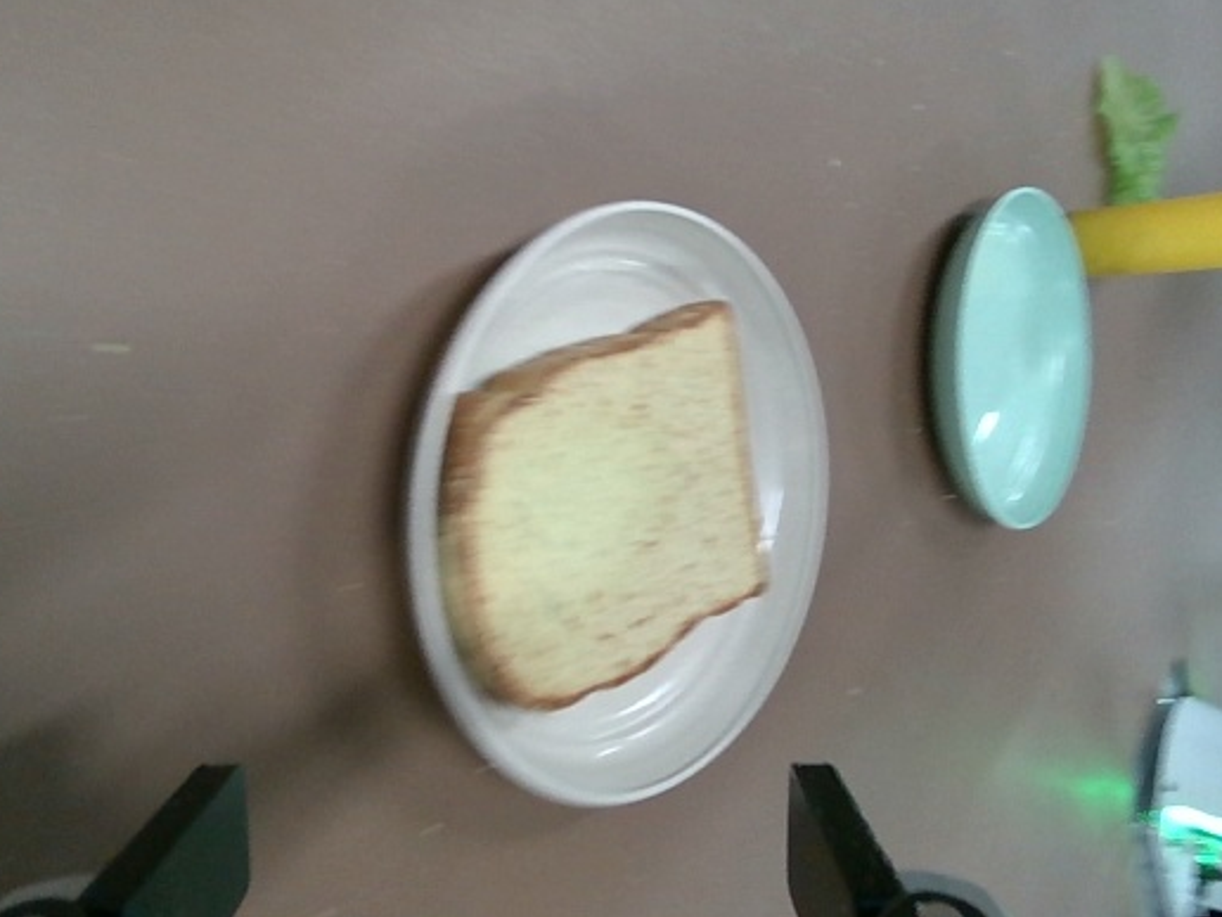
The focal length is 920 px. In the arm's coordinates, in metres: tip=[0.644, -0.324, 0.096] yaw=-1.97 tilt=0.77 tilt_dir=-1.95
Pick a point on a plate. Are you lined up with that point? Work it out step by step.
Plate: at (614, 266)
Going straight down, the gripper lands at: (253, 653)
Error right in the image ≈ 0.129 m
Error up in the image ≈ 0.108 m
Image right, in the arm's axes = (cos(yaw), sin(yaw)) = (cos(-1.97), sin(-1.97)) = (-0.389, -0.921)
Image up, in the arm's axes = (-sin(yaw), cos(yaw)) = (0.921, -0.389)
Move = error right · image right + error up · image up = 0.129 · (-0.389, -0.921) + 0.108 · (0.921, -0.389) = (0.049, -0.161) m
New position = tip + move = (0.644, -0.324) + (0.049, -0.161) = (0.693, -0.485) m
Length of the move = √(0.049² + (-0.161)²) = 0.168 m
Lined up (within 0.02 m)? 0.168 ≥ 0.02, so no
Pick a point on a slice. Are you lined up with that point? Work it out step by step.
Slice: at (600, 522)
Going straight down, the gripper lands at: (253, 653)
Error right in the image ≈ 0.108 m
Error up in the image ≈ 0.023 m
Image right, in the arm's axes = (cos(yaw), sin(yaw)) = (cos(-1.97), sin(-1.97)) = (-0.389, -0.921)
Image up, in the arm's axes = (-sin(yaw), cos(yaw)) = (0.921, -0.389)
Move = error right · image right + error up · image up = 0.108 · (-0.389, -0.921) + 0.023 · (0.921, -0.389) = (-0.021, -0.108) m
New position = tip + move = (0.644, -0.324) + (-0.021, -0.108) = (0.623, -0.432) m
Length of the move = √((-0.021)² + (-0.108)²) = 0.110 m
Lined up (within 0.02 m)? 0.110 ≥ 0.02, so no
